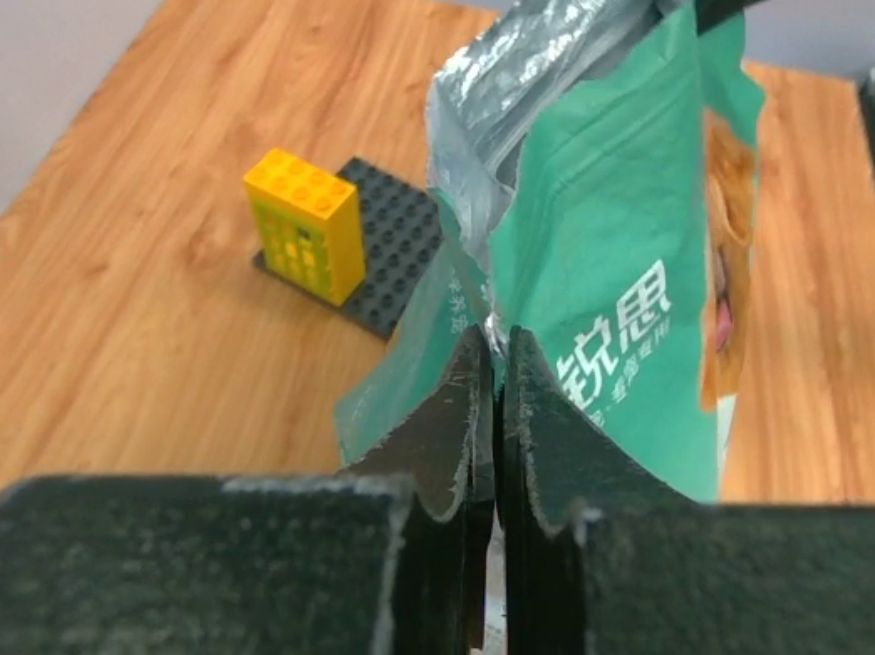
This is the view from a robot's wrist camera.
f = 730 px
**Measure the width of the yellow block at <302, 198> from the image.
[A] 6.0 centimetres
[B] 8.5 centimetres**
B

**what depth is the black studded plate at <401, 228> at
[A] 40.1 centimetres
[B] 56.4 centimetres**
B

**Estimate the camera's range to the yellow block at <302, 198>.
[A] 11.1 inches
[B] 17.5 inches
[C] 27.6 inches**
B

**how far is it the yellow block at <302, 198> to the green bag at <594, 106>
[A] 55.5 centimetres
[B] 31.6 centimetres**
B

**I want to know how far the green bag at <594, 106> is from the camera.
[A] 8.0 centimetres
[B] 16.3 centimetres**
B

